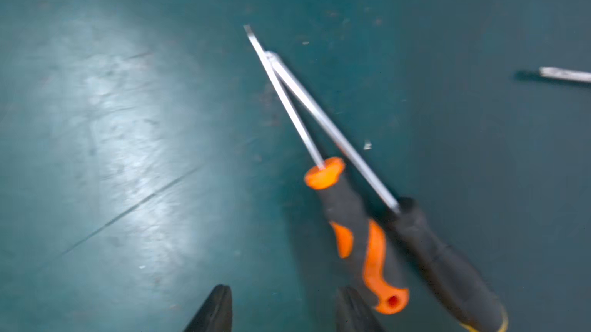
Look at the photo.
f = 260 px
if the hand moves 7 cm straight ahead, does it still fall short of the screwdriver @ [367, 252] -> no
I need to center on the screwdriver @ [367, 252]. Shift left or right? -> right
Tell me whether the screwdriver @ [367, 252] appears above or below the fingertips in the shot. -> above
